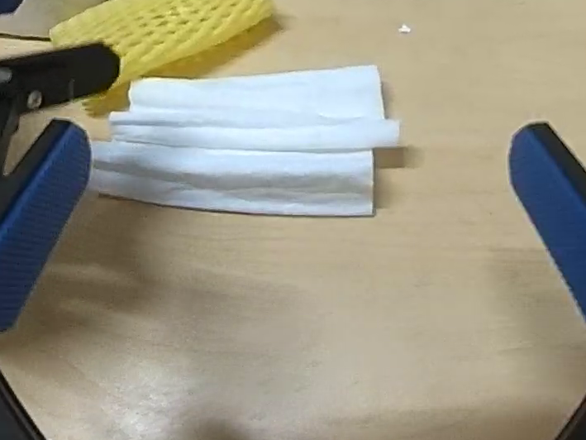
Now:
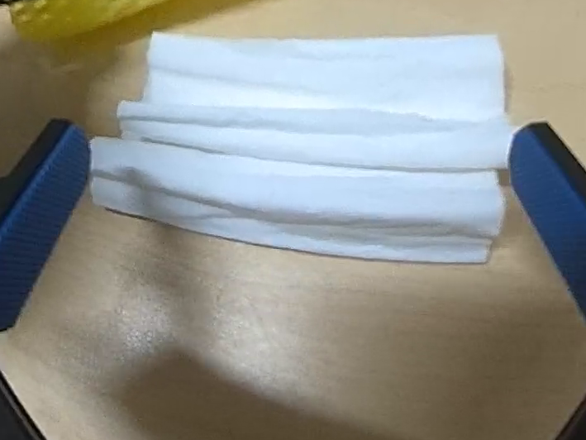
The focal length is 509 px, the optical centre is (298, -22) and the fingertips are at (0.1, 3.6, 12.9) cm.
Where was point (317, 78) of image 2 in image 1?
[249, 99]
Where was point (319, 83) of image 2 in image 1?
[252, 103]
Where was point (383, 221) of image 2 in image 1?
[295, 179]
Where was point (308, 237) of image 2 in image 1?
[245, 200]
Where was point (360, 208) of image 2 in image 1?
[276, 170]
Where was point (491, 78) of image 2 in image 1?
[371, 92]
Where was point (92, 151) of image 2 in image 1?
[91, 150]
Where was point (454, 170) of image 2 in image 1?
[342, 151]
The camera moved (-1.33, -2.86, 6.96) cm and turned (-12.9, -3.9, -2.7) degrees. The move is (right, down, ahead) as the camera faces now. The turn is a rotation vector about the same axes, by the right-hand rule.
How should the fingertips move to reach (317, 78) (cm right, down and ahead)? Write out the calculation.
Same point in image 1: (249, 99)
Lens distortion: small
Corrected for the turn = (249, 99) rotated by (12.9, 3.9, 2.7) degrees = (282, -20)
Shift in y = -20 - 78 = -98 px
Pixels from centre = -20 - (-22) = 2 px
Depth = (focal length * move down - pixels from centre * move ahead) / shift = (509 * (-2.86) - 2 * 6.96) / (-98) = (-1455.74 - 13.92) / (-98) = -1469.66 / (-98) = 15.0 cm
Right of the camera = (x - centre x) * depth / focal length = (317 - 298) * 15.0 / 509 = 0.6 cm
Down from the camera = (y - centre y) * depth / focal length = (78 - (-22)) * 15.0 / 509 = 2.9 cm
Offset = (right, down, depth) - fingertips = (0.6, 2.9, 15.0) - (0.1, 3.6, 12.9) = (0.5, -0.7, 2.1) cm
Between the fingers? no
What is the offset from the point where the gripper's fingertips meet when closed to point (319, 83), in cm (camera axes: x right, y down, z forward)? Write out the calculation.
Same point in image 1: (252, 103)
Lens distortion: small
Corrected for the turn = (252, 103) rotated by (12.9, 3.9, 2.7) degrees = (285, -16)
Shift in y = -16 - 83 = -99 px
Pixels from centre = -16 - (-22) = 6 px
Depth = (focal length * move down - pixels from centre * move ahead) / shift = (509 * (-2.86) - 6 * 6.96) / (-99) = (-1455.74 - 41.76) / (-99) = -1497.5 / (-99) = 15.1 cm
Right of the camera = (x - centre x) * depth / focal length = (319 - 298) * 15.1 / 509 = 0.6 cm
Down from the camera = (y - centre y) * depth / focal length = (83 - (-22)) * 15.1 / 509 = 3.1 cm
Offset = (right, down, depth) - fingertips = (0.6, 3.1, 15.1) - (0.1, 3.6, 12.9) = (0.5, -0.5, 2.2) cm
Between the fingers? no
